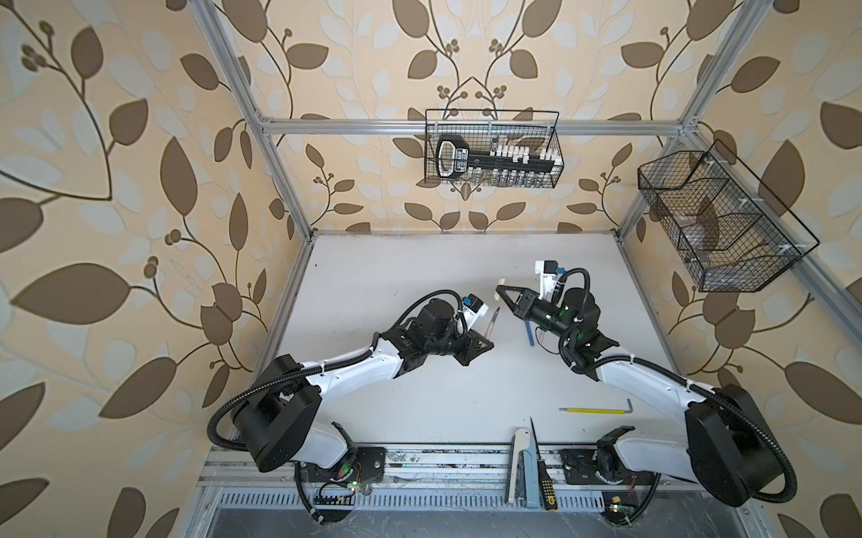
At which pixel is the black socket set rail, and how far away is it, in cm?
(506, 164), 83.5 cm
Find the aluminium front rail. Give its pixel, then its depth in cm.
(336, 481), 66.6 cm
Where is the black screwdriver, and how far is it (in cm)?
(548, 496), 69.0 cm
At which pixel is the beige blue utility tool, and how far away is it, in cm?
(521, 449), 74.9 cm
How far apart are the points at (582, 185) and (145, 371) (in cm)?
120.9
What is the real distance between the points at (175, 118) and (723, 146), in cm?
121.2
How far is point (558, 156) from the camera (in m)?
0.834
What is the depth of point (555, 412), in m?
0.827
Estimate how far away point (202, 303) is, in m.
0.745
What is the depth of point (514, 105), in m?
0.899
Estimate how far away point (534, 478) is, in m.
0.705
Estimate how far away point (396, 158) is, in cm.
101.8
